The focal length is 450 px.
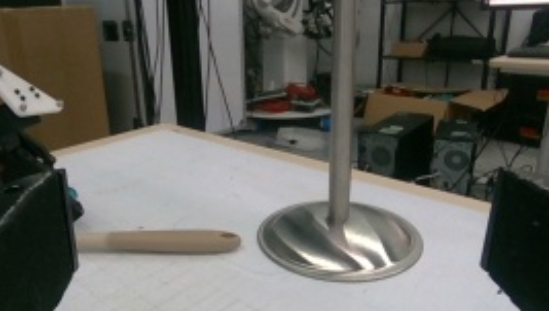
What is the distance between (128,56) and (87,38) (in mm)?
264

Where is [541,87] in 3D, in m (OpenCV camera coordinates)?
(1.433, -0.365, 2.569)

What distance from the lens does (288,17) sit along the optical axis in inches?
121.94

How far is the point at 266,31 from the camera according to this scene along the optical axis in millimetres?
3174

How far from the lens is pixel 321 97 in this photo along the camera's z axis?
3.191 m

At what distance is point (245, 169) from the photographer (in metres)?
0.595

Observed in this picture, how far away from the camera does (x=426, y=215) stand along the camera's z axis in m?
0.466

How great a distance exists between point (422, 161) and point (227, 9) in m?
1.481

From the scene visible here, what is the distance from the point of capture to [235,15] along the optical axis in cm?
273.6

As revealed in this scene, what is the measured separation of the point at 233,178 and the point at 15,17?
174.3 centimetres

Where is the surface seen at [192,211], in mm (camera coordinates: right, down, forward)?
(-90, 60, 478)

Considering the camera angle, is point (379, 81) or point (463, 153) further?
point (379, 81)

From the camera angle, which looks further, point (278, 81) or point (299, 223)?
point (278, 81)

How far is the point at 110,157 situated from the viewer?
25.69 inches

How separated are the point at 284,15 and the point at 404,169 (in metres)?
1.683

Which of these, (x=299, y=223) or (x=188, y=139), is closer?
(x=299, y=223)

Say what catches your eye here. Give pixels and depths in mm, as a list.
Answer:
- spoon [161,239]: 390 mm

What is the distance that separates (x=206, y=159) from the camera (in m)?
0.640
